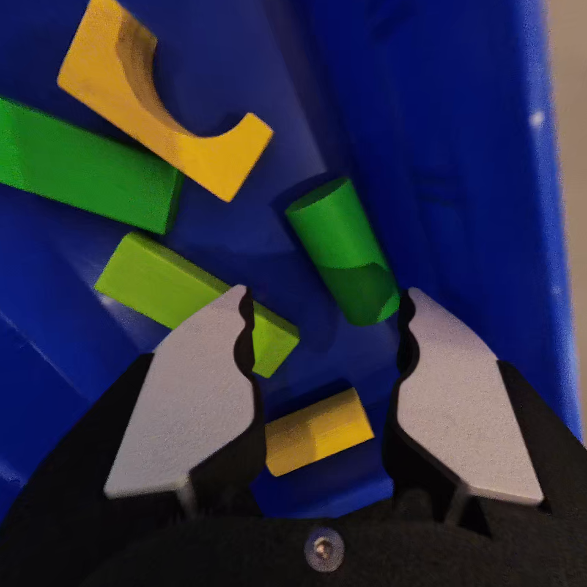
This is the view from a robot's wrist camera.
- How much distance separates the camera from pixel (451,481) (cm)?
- 5.8 cm.
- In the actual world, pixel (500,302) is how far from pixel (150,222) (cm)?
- 13.3 cm.
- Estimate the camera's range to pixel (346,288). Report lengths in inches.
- 5.8 in.
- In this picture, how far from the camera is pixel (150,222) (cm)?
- 14.7 cm.
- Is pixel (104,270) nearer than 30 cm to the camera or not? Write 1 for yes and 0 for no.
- 1
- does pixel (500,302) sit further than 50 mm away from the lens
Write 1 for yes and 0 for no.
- 1
